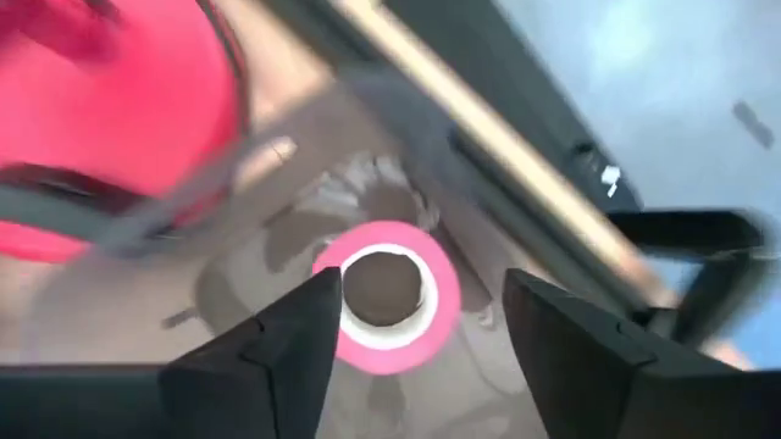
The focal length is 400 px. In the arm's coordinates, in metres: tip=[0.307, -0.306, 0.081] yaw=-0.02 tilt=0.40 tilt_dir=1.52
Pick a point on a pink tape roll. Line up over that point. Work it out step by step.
Pink tape roll: pixel (388, 293)
Where the gripper would land: (412, 266)
Error right in the image: about -0.010 m
Error up in the image: about -0.013 m
Image right, in the arm's axes = (cos(yaw), sin(yaw)) = (cos(-0.02), sin(-0.02)) = (1.000, -0.020)
Image up, in the arm's axes = (-sin(yaw), cos(yaw)) = (0.020, 1.000)
Move = error right * image right + error up * image up = -0.010 * (1.000, -0.020) + (-0.013) * (0.020, 1.000) = (-0.010, -0.013) m
Target = tip + move = (0.307, -0.306) + (-0.010, -0.013) = (0.297, -0.319) m
Length of the move = sqrt((-0.010)^2 + (-0.013)^2) = 0.016 m
Lined up to begin with (within 0.02 m)? 0.016 < 0.02, so yes
